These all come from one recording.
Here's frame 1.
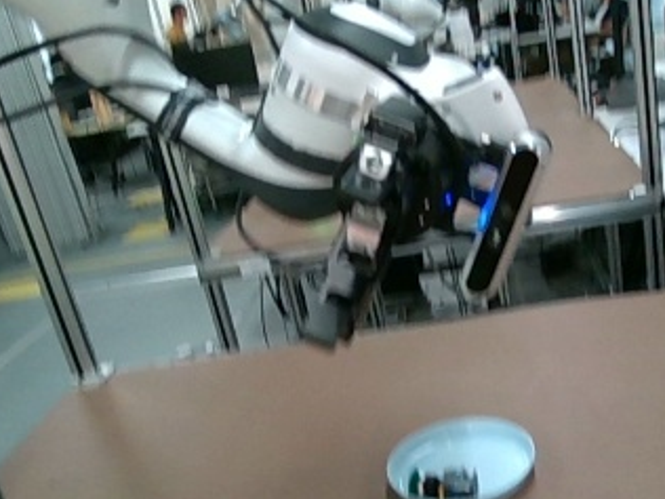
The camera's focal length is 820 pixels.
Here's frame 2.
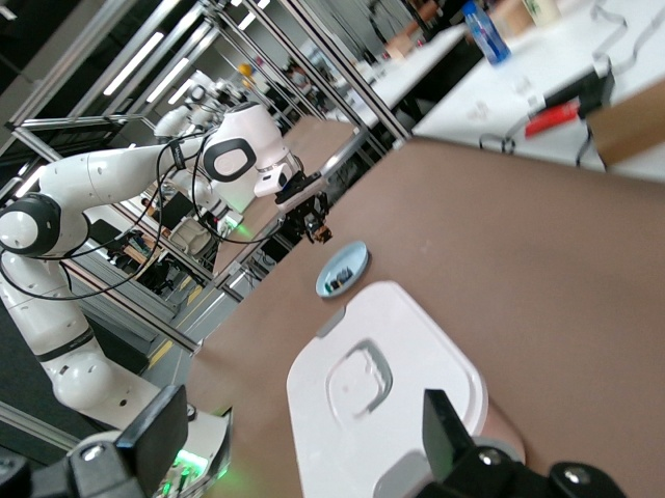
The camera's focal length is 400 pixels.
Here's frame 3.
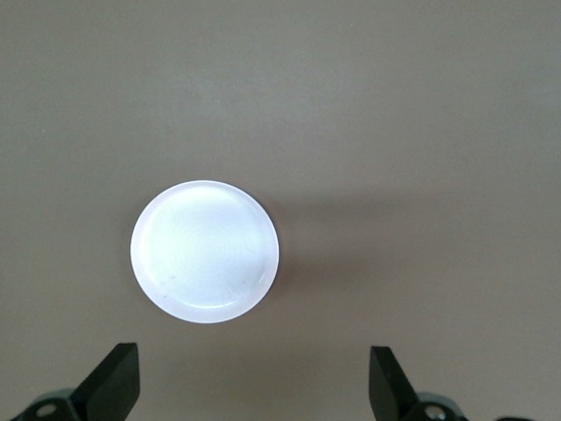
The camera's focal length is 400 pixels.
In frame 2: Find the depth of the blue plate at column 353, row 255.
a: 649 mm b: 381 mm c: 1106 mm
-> c
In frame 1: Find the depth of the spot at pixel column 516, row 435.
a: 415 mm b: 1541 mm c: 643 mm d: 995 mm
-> d
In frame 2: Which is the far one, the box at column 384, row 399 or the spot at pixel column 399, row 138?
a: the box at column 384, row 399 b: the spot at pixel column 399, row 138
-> b
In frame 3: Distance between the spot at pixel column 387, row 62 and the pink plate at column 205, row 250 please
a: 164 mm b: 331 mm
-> b
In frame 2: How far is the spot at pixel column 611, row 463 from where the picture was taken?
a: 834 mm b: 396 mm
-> b
